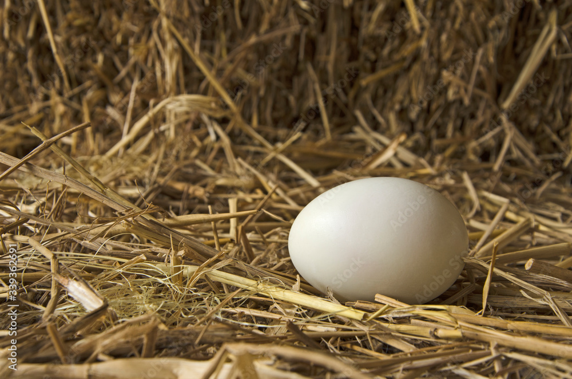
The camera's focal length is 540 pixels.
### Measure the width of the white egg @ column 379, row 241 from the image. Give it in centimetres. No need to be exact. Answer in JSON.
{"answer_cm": 5}

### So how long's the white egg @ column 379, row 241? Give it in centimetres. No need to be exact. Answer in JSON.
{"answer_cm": 7}

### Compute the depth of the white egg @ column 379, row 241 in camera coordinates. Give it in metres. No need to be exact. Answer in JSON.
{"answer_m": 0.20}

